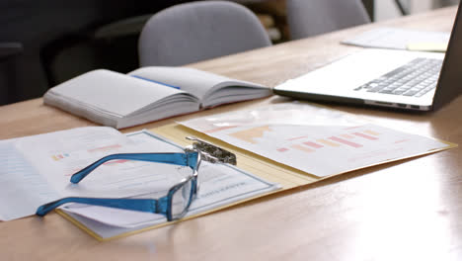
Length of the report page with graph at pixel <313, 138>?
31.0 cm
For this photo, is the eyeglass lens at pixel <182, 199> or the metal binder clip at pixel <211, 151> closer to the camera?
the eyeglass lens
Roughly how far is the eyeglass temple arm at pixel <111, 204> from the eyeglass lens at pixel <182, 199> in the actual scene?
6.8 cm
